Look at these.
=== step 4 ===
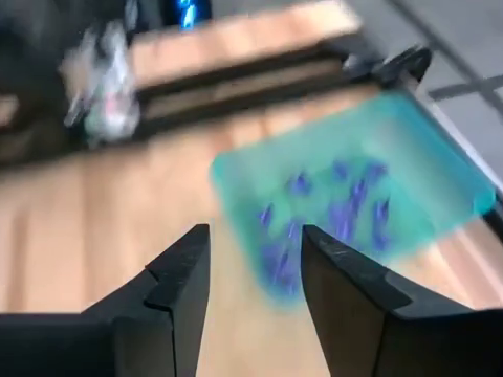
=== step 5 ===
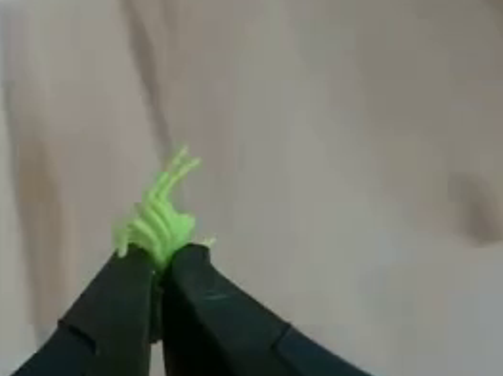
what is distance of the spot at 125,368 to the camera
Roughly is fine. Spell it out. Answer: sixty-four millimetres
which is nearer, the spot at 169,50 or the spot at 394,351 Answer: the spot at 394,351
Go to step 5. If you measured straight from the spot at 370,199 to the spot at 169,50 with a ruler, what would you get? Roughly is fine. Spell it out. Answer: seventy-four millimetres
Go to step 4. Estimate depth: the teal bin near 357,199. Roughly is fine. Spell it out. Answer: three hundred twenty-five millimetres
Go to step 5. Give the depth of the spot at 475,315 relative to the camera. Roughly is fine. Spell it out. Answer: one hundred seventy-seven millimetres
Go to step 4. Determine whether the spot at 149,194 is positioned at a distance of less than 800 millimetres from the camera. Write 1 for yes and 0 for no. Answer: 1
